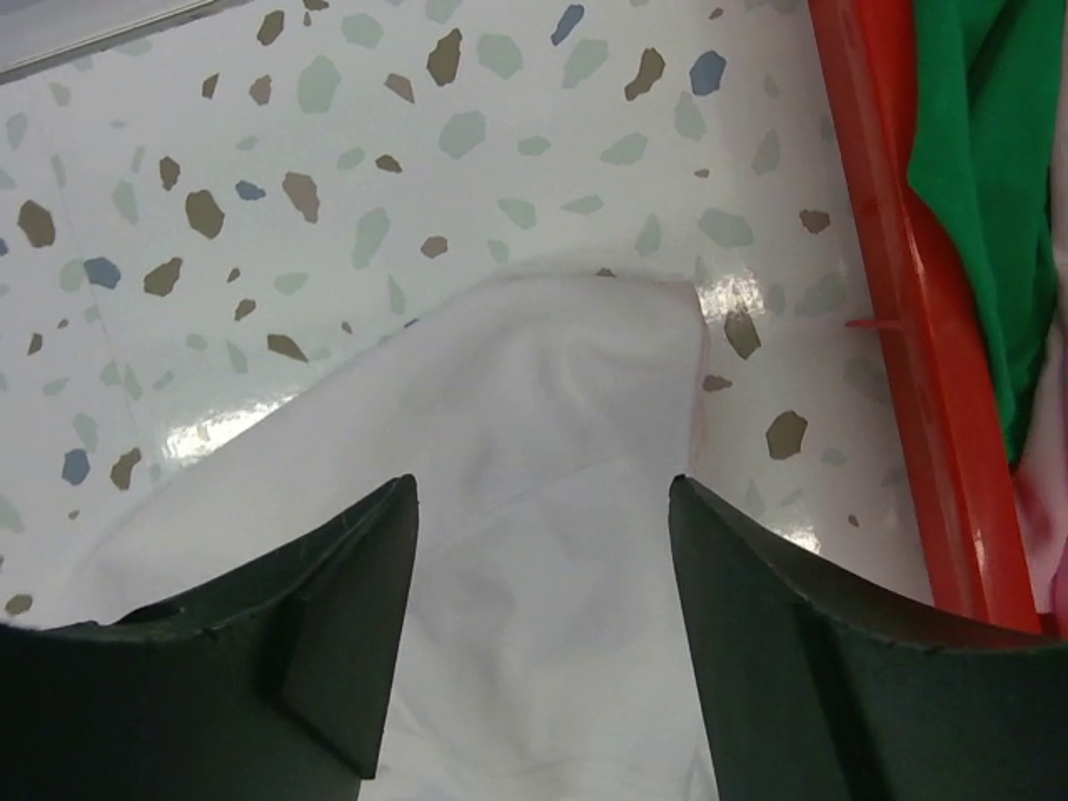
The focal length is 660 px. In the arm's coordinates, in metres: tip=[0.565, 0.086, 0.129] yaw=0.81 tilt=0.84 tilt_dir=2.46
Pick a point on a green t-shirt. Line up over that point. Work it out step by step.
Green t-shirt: at (985, 167)
Going straight down, the gripper lands at: (568, 444)
Gap right in the picture ≈ 0.125 m
Gap up in the picture ≈ 0.087 m
Picture right, in the arm's axes = (cos(yaw), sin(yaw)) = (cos(0.81), sin(0.81)) = (0.689, 0.724)
Picture up, in the arm's axes = (-sin(yaw), cos(yaw)) = (-0.724, 0.689)
Move = gap right × picture right + gap up × picture up = 0.125 × (0.689, 0.724) + 0.087 × (-0.724, 0.689) = (0.023, 0.150) m
Goal = tip + move = (0.565, 0.086) + (0.023, 0.150) = (0.588, 0.236) m
Length of the move = √(0.023² + 0.150²) = 0.152 m
Already lined up (within 0.02 m)? 0.152 ≥ 0.02, so no
